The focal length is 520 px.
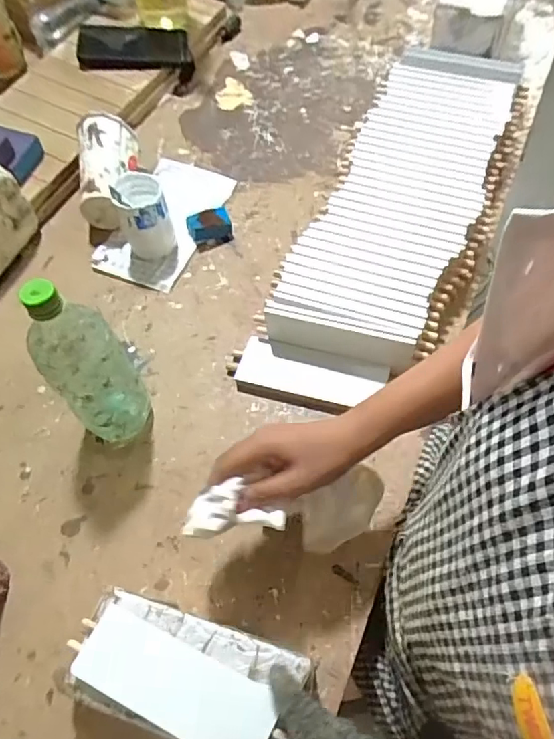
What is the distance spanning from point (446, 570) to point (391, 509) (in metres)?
0.256

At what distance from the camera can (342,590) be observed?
0.499 m

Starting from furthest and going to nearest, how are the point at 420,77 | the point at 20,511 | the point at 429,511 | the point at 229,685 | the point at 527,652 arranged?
1. the point at 420,77
2. the point at 20,511
3. the point at 229,685
4. the point at 429,511
5. the point at 527,652

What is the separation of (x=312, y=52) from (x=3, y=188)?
64.8cm

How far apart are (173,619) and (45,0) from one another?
1084 millimetres

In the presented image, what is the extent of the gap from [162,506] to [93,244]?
0.439 metres

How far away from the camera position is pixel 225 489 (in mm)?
427

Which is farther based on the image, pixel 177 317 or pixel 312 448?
pixel 177 317

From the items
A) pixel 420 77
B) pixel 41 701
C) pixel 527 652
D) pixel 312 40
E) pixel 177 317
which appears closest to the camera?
pixel 527 652

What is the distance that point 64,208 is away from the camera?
0.860 m

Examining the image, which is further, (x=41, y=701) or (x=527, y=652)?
(x=41, y=701)

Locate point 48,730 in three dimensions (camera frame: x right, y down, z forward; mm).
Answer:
(-219, 345, 448)

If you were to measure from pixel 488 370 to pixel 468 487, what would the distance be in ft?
0.237

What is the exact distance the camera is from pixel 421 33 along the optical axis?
3.696ft

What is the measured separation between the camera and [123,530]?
1.848 ft

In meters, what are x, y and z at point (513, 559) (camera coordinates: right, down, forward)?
(0.116, 0.094, 0.236)

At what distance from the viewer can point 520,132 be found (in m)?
0.884

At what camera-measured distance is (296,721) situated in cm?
34.7

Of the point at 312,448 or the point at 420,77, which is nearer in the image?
the point at 312,448

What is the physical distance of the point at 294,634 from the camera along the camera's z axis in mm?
477

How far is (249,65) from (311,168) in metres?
0.317

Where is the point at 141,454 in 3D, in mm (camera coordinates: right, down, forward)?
(-158, 107, 614)

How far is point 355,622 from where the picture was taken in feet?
1.570
